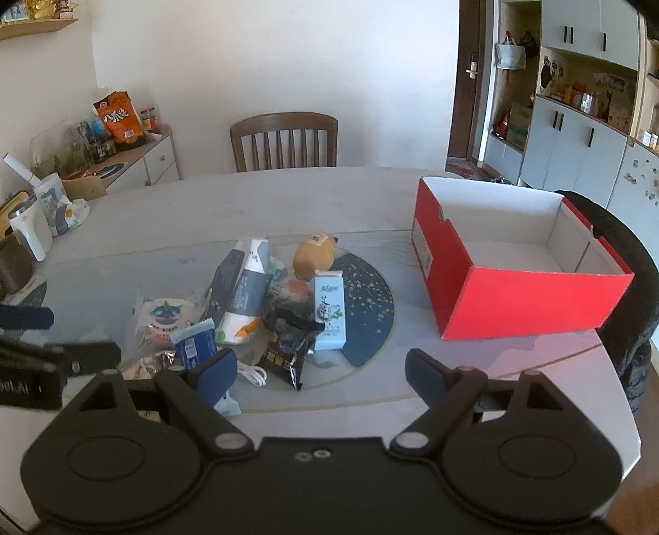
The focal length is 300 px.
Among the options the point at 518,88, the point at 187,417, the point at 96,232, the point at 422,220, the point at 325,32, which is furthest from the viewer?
the point at 518,88

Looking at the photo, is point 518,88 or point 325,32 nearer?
point 325,32

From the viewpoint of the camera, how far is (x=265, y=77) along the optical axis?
3.454 feet

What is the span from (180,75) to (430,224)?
126.6 centimetres

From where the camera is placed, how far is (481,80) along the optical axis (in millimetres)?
1605

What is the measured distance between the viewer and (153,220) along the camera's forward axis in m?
0.507

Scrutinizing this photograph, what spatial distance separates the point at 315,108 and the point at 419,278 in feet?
3.422

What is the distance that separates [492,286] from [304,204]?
353 millimetres

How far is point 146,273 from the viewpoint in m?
0.396

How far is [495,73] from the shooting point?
1471 millimetres

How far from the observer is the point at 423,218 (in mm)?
378

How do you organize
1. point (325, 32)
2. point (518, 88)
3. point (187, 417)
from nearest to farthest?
point (187, 417) → point (325, 32) → point (518, 88)

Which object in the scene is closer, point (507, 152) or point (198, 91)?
point (198, 91)

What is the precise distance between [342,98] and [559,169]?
128.7 cm

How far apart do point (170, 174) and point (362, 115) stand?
837mm

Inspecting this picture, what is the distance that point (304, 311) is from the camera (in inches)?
12.33

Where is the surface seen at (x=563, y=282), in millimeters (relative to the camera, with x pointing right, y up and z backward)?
(242, 0, -238)

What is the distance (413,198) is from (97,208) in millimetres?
718

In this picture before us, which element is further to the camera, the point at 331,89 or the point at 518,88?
the point at 518,88

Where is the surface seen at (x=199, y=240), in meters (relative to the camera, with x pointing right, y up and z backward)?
(-0.188, 0.064, -0.446)

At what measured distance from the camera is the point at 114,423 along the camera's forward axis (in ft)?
0.174

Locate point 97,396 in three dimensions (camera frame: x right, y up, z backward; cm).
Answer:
(-6.5, -3.3, -6.6)

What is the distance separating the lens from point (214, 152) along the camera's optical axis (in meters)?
1.220
